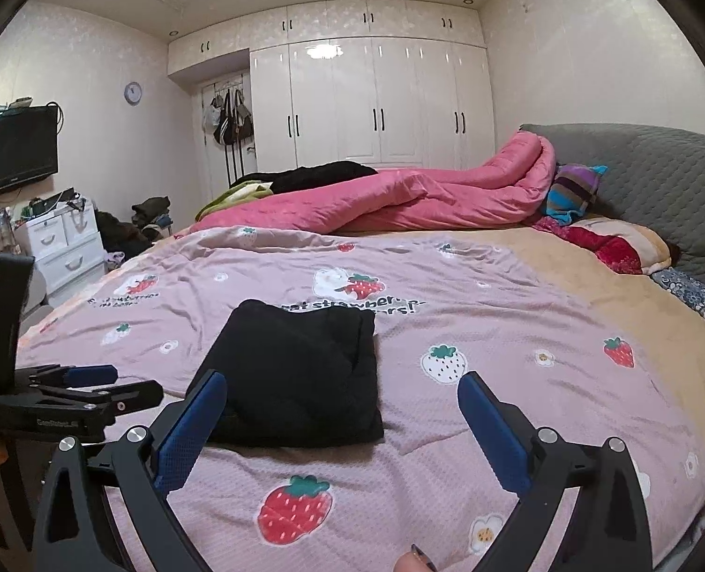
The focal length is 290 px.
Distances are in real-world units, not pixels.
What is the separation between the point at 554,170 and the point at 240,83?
3192 mm

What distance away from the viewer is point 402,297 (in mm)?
516

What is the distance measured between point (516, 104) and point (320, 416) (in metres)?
2.816

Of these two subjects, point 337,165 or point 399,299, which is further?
point 337,165

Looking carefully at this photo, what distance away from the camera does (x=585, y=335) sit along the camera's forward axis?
1.126ft

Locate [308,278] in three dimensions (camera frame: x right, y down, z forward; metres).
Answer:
(-0.096, -0.017, 0.624)

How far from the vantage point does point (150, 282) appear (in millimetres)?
632

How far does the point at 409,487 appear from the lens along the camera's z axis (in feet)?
0.592

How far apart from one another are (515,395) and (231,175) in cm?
351.9

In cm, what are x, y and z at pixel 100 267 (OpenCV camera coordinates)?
(-155.3, -13.0, 126.6)

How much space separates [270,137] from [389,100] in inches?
46.27

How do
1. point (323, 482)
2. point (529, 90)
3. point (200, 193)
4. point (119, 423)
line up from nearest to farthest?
point (323, 482) → point (119, 423) → point (529, 90) → point (200, 193)

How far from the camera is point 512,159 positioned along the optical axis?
3.877ft

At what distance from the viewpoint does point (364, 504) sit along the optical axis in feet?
0.582

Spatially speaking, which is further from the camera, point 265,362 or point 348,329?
point 348,329

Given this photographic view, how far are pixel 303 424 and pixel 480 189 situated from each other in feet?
3.848

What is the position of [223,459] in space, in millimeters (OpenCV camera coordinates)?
(-121, 164, 216)

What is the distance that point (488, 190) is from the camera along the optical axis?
1095 millimetres

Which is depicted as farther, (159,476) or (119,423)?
(119,423)

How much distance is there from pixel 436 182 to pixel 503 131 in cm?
194.6

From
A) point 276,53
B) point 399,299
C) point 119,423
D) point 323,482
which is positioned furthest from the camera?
point 276,53

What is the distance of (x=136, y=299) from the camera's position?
546mm

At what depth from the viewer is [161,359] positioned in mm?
366
